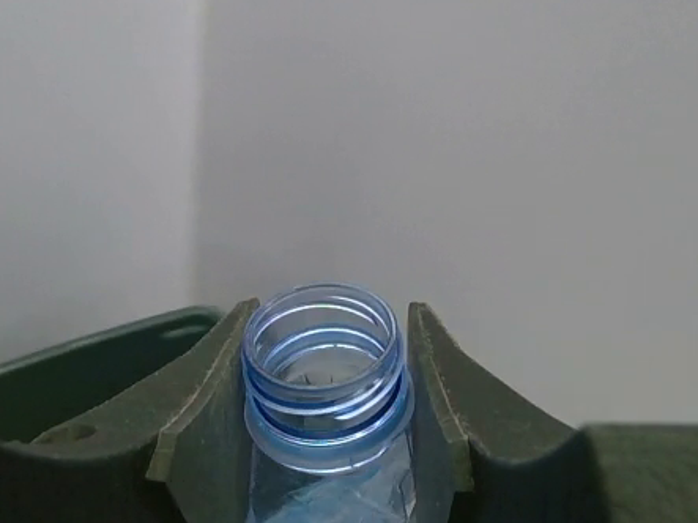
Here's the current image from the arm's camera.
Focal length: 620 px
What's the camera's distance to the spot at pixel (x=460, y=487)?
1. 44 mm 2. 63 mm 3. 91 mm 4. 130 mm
2

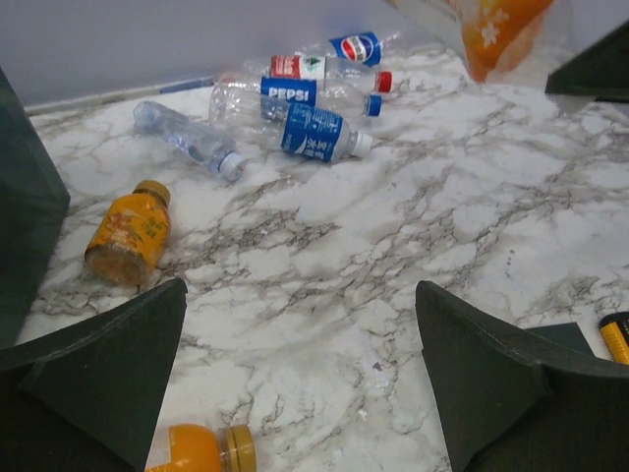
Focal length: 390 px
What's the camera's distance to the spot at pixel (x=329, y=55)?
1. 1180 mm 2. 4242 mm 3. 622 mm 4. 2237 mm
3

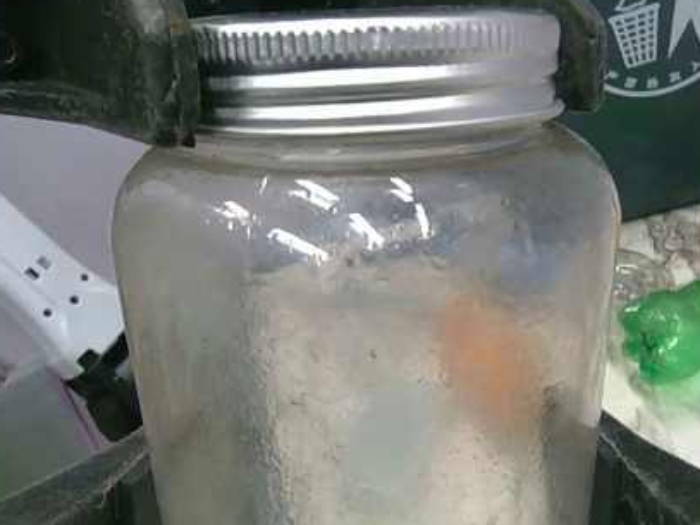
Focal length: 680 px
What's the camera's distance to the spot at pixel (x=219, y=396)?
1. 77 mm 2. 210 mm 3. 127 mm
1

